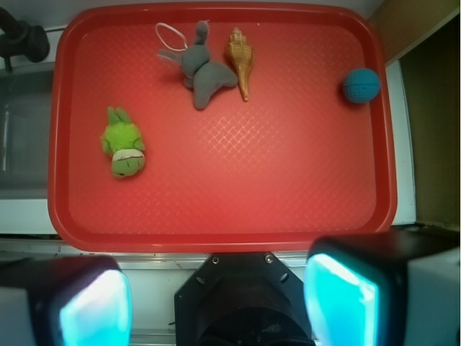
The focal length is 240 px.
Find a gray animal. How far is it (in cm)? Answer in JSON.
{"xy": [201, 71], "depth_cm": 25.2}
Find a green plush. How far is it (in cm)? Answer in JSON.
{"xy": [124, 147], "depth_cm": 24.8}
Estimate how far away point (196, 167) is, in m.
0.272
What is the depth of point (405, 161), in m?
0.282
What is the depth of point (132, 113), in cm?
27.7
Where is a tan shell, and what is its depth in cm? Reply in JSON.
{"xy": [240, 60], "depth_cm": 26.6}
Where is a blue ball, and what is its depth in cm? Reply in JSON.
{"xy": [361, 85], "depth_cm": 24.9}
